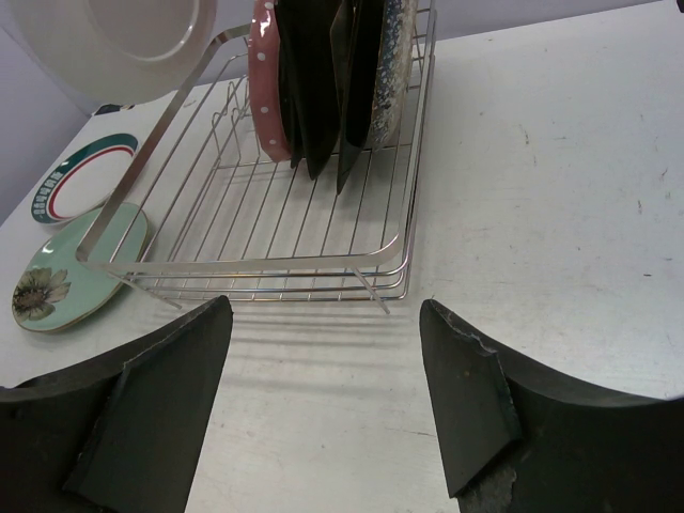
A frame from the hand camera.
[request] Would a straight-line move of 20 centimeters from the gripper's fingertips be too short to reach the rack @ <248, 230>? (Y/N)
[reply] Y.
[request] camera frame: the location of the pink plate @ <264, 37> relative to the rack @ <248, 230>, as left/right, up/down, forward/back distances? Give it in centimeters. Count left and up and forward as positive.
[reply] [-4.0, 16.7, -11.5]
